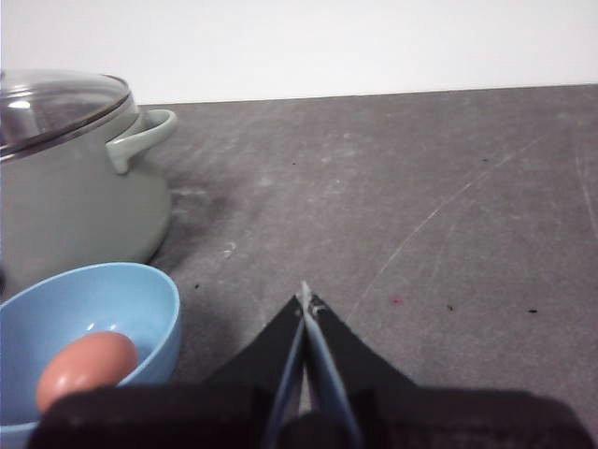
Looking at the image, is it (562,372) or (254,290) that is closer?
(562,372)

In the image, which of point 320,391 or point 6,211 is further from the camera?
point 6,211

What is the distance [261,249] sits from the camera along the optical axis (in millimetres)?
386

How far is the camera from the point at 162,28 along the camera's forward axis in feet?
2.512

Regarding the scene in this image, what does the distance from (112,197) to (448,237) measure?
275 mm

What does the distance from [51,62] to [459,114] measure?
77.6 centimetres

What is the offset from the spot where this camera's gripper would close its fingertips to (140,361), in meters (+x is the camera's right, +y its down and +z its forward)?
(-0.105, 0.062, 0.136)

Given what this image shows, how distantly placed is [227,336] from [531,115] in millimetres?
523

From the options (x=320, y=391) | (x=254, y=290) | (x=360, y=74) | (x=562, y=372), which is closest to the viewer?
(x=320, y=391)

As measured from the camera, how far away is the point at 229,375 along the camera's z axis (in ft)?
0.269

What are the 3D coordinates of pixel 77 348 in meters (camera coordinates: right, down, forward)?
(-0.134, 0.073, 0.247)

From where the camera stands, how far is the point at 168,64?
31.54 inches

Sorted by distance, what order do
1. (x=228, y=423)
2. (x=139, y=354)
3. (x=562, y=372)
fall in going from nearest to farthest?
(x=228, y=423), (x=562, y=372), (x=139, y=354)

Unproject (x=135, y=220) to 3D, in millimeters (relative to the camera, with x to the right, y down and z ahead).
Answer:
(-134, -2, 333)

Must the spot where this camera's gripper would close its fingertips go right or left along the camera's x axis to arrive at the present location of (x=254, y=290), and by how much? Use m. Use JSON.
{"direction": "left", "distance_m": 0.042}

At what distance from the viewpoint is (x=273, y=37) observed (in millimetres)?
741

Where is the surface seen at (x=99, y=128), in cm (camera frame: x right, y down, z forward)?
(-14.5, -6.6, 29.6)

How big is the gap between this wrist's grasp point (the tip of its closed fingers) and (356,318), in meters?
0.175

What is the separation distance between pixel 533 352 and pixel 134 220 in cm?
29.5

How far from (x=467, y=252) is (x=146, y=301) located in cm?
25.1

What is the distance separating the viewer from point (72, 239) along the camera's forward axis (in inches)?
11.36

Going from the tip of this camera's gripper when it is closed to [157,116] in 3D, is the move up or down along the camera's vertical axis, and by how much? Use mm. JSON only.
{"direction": "up", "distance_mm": 115}

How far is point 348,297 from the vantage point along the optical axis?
31.9 cm

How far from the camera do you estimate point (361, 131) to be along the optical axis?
61.1 centimetres

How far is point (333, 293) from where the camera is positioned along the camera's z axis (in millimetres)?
325

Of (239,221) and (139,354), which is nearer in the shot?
(139,354)

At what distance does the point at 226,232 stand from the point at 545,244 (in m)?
0.283
